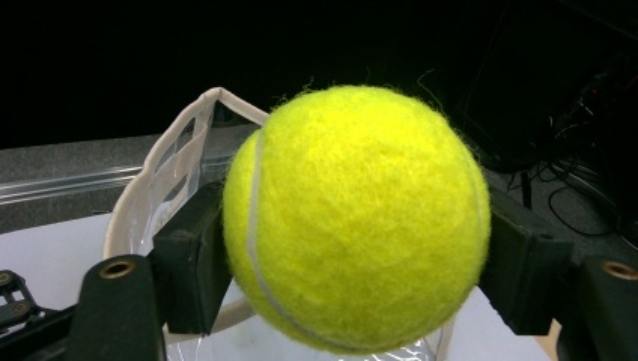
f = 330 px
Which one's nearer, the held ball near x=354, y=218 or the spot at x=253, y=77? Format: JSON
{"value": "held ball near x=354, y=218"}

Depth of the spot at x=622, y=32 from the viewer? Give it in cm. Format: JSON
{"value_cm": 88.4}

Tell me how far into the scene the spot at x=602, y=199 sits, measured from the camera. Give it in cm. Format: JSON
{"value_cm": 146.3}

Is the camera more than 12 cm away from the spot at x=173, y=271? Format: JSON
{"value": false}

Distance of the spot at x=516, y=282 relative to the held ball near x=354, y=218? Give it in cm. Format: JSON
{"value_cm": 4.2}

